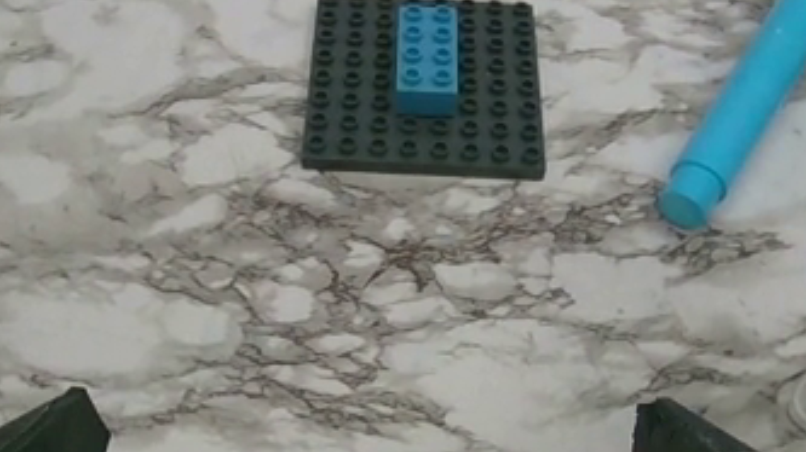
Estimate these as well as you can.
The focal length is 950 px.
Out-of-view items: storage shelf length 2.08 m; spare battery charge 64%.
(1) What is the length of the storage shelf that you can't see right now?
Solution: The storage shelf is 2.08 m long.
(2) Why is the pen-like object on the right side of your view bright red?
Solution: It isn't red; the pen-like object on the right is light blue.
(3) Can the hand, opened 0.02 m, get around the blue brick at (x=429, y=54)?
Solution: no
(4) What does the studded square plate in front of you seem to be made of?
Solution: It seems to be made of plastic.
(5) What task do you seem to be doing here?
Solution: Toy brick assembly
